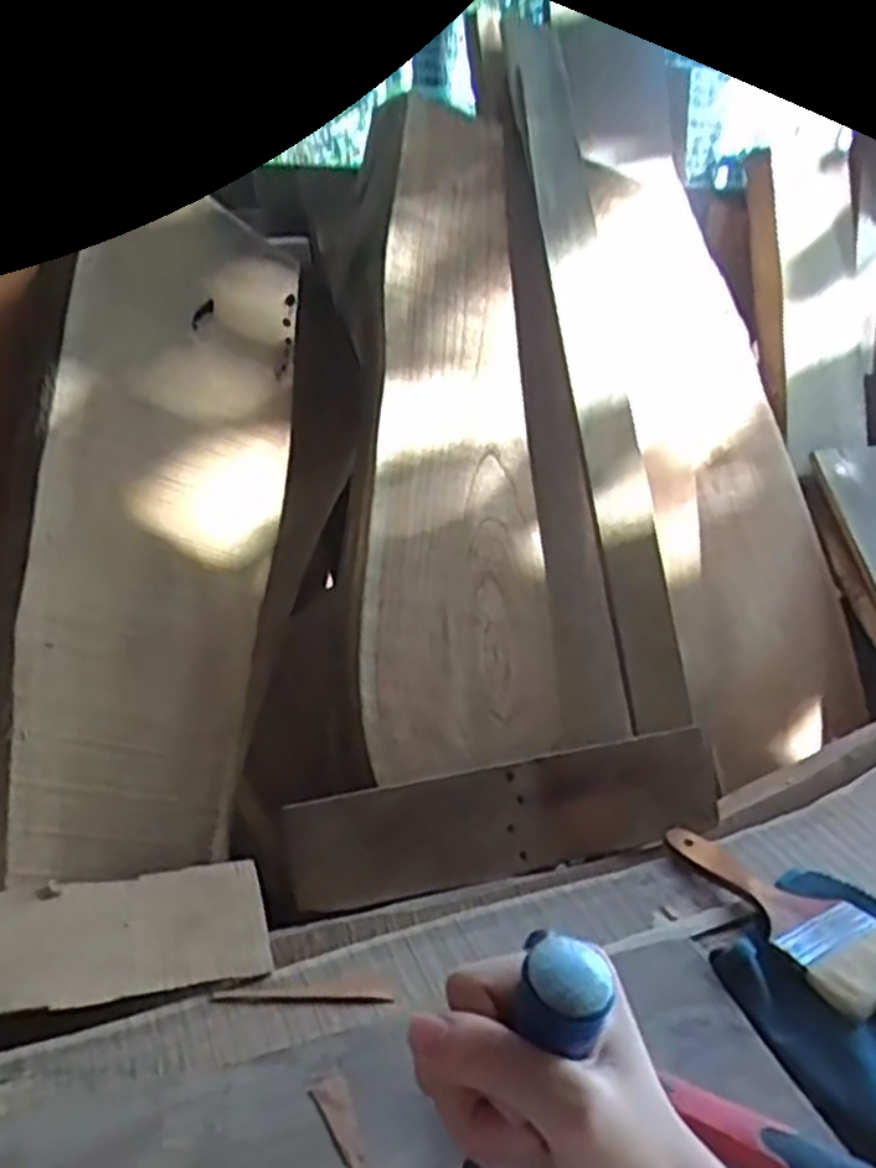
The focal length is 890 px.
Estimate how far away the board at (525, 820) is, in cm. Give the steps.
Edge pixels: (286, 865), (714, 781)
True span ≈ 34.1 cm
Span in pixels = √((714 − 286)² + (865 − 781)²) = 436 px
Distance = focal length × true span ÷ span in pixels = 890 × 34.1 ÷ 436 = 69.6 cm
